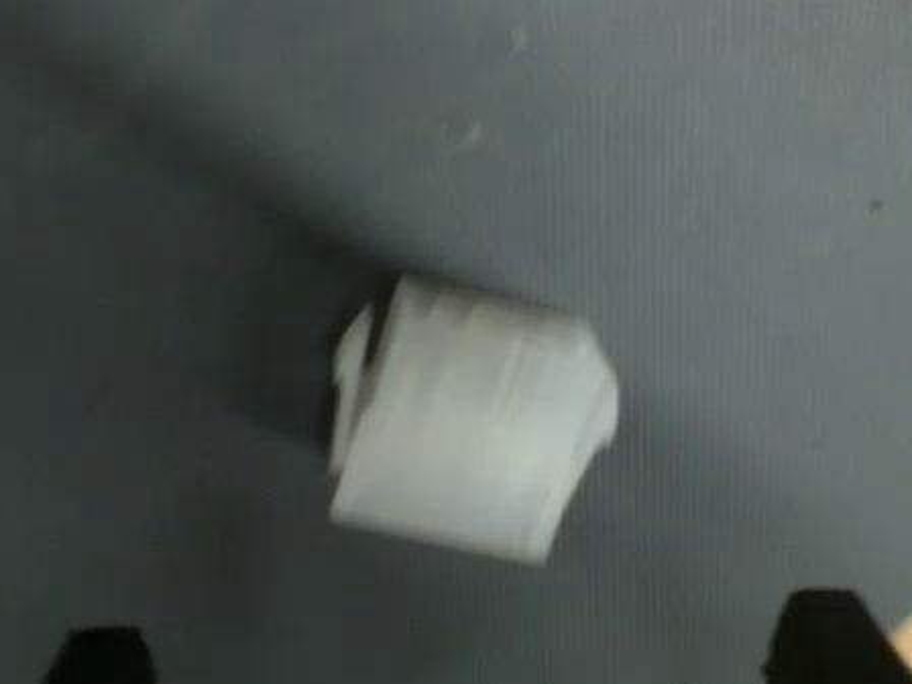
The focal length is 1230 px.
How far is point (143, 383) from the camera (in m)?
0.142
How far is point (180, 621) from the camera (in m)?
0.154
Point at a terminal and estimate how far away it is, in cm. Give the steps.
Pixel: (463, 414)
Endpoints: (333, 391), (601, 449)
Apparent size = √((601 − 333)² + (449 − 391)²) = 274 px
Physical size ≈ 3.1 cm
Distance from the camera = focal length × physical size / apparent size = 1230 × 3.1 / 274 = 13.9 cm
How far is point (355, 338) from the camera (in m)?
0.142
